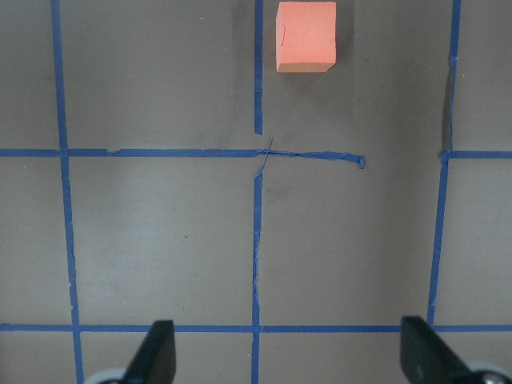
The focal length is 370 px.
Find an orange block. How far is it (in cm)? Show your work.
Location: (305, 23)
Edges: (276, 36), (334, 36)
Apparent size = 334 - 276 = 58 px
Real size ≈ 6.2 cm
Depth = focal length · real size / apparent size = 370 · 6.2 / 58 = 39.6 cm
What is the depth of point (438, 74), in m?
0.45
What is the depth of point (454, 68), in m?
0.45
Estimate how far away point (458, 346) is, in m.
0.51
